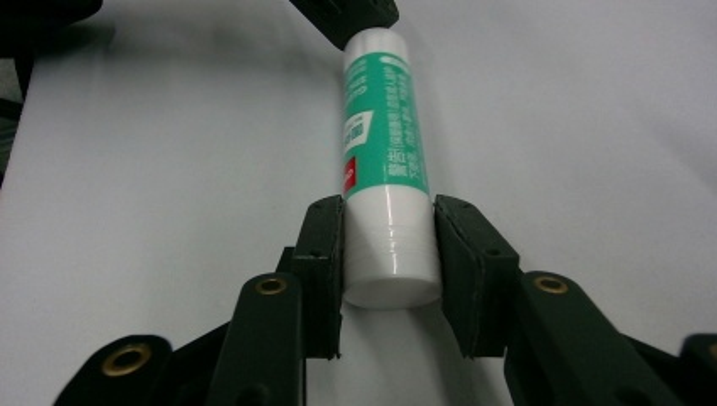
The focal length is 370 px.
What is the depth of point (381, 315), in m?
0.104
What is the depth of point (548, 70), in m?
0.153
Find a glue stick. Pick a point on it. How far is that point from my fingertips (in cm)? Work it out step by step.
Where the fingertips would meet: pixel (386, 224), depth ≈ 11.2 cm
Glue stick: pixel (391, 268), depth ≈ 7.5 cm
Ahead = object depth - fingertip depth = 7.5 - 11.2 = -3.7 cm
Right of the fingertips ≈ -0.2 cm
Down from the fingertips ≈ 0.7 cm
Total distance = sqrt(ahead^2 + right^2 + down^2) = sqrt((-3.7)^2 + (-0.2)^2 + 0.7^2) = 3.8 cm
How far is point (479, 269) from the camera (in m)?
0.066
